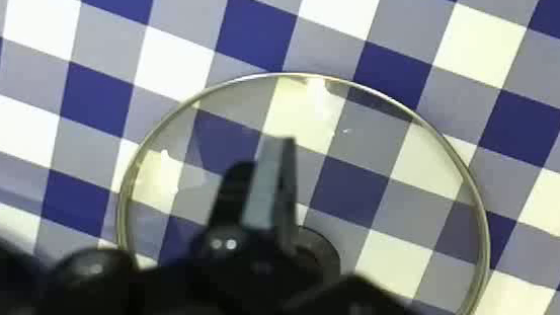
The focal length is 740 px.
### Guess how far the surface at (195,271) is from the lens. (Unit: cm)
11.6 cm

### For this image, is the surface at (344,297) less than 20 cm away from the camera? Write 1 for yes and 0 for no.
1

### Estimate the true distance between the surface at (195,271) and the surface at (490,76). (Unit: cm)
35.6 cm

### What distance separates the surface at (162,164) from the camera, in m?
0.505 m

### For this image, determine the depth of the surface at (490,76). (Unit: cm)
43.7 cm

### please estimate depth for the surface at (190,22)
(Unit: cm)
45.7 cm

